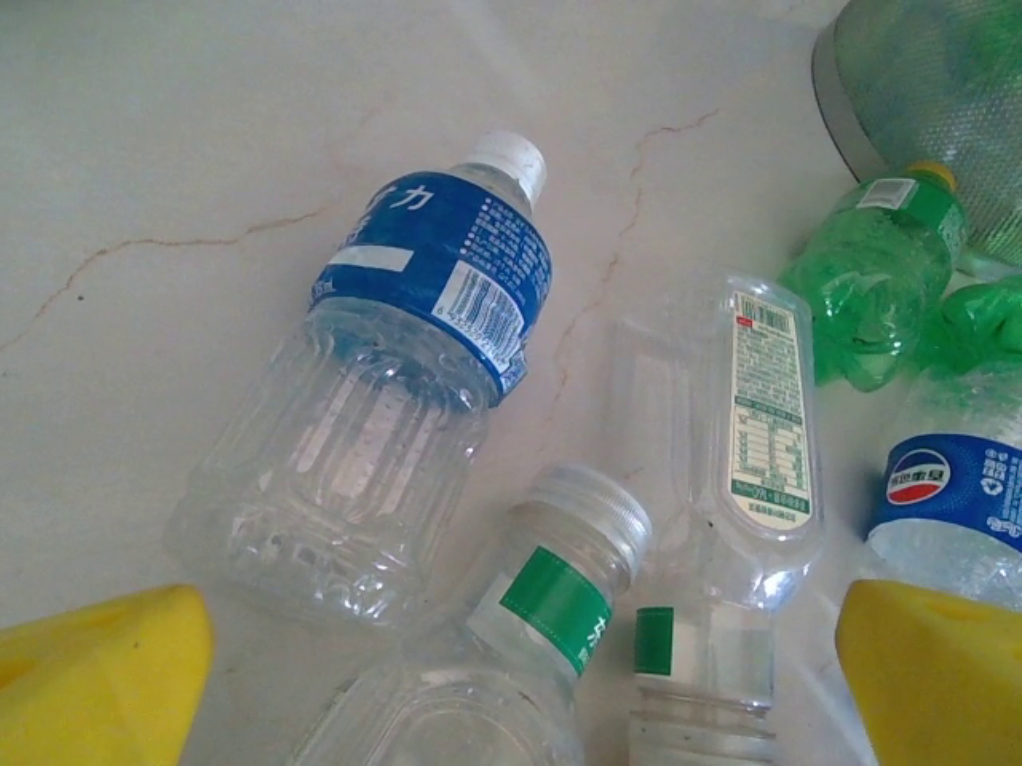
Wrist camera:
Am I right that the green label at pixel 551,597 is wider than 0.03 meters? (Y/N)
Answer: N
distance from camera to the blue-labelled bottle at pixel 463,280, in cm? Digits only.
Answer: 16.3
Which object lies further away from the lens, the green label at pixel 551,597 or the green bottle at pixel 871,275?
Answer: green bottle
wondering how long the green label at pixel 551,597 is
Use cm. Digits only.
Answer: 2.8
